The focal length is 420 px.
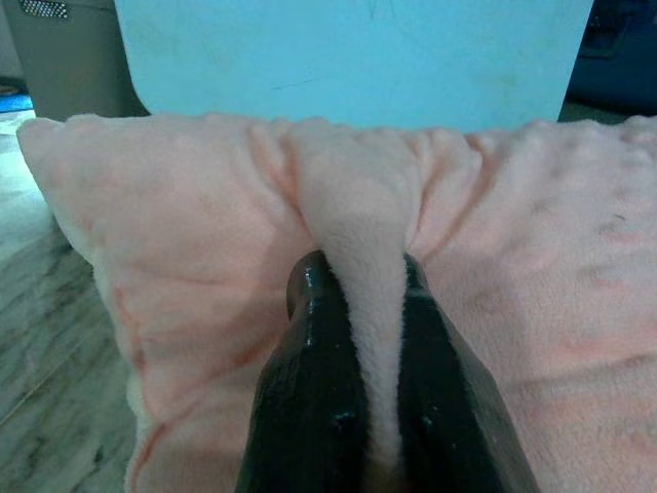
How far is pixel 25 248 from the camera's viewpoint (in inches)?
37.23

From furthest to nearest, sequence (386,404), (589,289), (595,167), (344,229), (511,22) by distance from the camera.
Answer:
1. (511,22)
2. (595,167)
3. (589,289)
4. (344,229)
5. (386,404)

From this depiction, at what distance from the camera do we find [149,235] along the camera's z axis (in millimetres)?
121

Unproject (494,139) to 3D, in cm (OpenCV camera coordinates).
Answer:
(6.4, -4.2, 16.3)

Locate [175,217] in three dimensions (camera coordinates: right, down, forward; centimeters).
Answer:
(-4.6, -0.9, 12.2)

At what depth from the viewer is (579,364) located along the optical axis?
9.1 centimetres

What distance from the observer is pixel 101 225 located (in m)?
0.128

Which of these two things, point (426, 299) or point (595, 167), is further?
point (595, 167)

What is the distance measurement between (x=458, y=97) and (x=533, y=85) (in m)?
0.074

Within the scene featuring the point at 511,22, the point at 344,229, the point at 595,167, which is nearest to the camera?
the point at 344,229

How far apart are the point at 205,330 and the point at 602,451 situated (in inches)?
3.51

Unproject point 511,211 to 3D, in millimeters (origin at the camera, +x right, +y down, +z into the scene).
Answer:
(54, -11, 126)

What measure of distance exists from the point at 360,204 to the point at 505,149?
90mm

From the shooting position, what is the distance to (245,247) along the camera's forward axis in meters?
0.117

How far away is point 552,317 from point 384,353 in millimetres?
57

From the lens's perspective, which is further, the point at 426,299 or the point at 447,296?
the point at 447,296

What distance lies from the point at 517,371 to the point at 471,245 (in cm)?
3.9

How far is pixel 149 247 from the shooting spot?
0.120m

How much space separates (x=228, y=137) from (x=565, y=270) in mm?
108

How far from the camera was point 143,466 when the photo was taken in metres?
0.086

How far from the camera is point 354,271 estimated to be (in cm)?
7.2

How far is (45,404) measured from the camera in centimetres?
60.3

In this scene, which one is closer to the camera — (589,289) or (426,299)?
(426,299)
